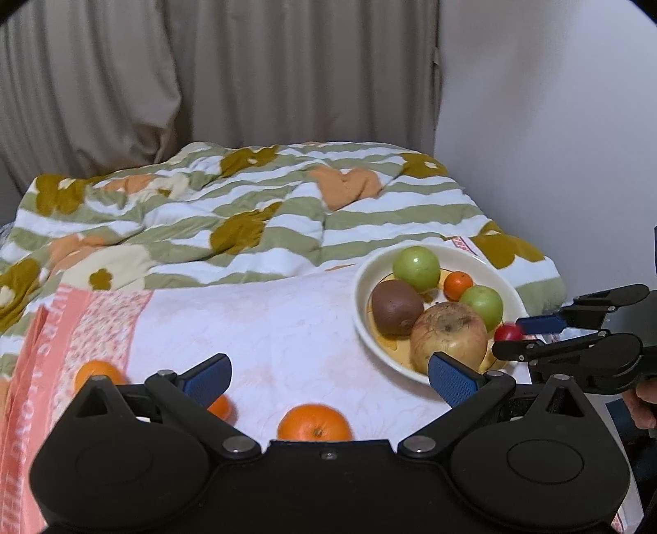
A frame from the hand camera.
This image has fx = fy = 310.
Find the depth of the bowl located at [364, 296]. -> 33.5 cm.
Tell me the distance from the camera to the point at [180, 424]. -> 6.9 cm.
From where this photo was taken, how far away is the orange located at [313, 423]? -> 21.1 cm.
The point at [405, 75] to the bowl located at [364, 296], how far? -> 129.4 cm.
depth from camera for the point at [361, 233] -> 77.0 cm.
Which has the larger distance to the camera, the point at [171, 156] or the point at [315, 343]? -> The point at [171, 156].
